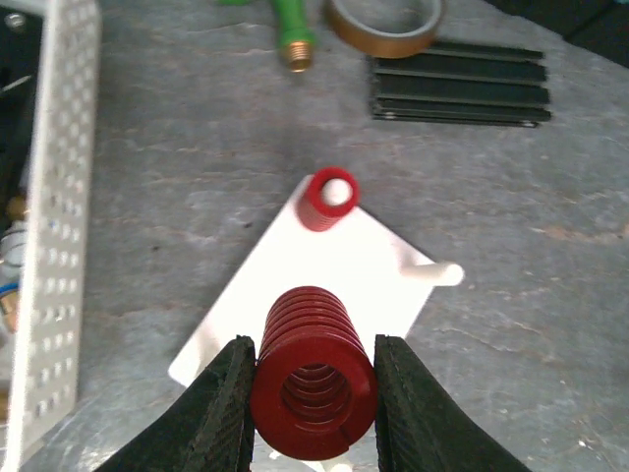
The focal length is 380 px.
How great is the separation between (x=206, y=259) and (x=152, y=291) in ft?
0.134

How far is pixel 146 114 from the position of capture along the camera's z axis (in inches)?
10.68

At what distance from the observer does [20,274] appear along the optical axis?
0.238 meters

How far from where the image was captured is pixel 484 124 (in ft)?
1.055

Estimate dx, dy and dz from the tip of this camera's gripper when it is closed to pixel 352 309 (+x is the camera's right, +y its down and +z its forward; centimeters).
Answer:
(2.1, 1.4, 17.0)

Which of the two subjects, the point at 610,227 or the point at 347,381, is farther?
the point at 610,227

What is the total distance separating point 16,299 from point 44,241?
2.87 inches

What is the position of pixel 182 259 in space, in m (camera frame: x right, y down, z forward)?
(-0.095, 0.013, 0.262)

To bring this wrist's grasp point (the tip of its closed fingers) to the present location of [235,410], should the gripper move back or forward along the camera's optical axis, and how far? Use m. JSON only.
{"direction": "back", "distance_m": 0.020}

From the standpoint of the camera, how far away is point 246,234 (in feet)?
0.896

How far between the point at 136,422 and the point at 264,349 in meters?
0.203

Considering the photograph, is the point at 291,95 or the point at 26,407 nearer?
the point at 26,407

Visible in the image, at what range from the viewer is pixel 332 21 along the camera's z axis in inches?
11.40

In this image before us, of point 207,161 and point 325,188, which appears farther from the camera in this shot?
point 207,161

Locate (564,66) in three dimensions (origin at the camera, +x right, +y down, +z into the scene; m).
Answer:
(0.224, -0.160, 0.348)

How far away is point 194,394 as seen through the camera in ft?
0.225

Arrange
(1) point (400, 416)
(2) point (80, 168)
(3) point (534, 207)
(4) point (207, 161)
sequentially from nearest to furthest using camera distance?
(1) point (400, 416), (2) point (80, 168), (4) point (207, 161), (3) point (534, 207)

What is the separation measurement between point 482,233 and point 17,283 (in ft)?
1.081

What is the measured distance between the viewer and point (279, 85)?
0.292 m

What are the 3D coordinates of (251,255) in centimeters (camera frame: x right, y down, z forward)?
(-4.6, 1.0, 25.7)

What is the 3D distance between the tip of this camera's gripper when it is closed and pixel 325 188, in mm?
134

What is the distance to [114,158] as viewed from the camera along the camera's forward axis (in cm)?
26.3

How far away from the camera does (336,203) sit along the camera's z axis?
0.214m

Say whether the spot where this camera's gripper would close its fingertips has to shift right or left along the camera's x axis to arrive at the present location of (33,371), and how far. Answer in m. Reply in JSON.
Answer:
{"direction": "left", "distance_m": 0.136}

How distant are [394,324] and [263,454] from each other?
0.124 metres

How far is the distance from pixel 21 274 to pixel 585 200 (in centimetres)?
43.4

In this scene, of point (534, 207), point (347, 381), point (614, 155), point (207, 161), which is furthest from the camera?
point (614, 155)
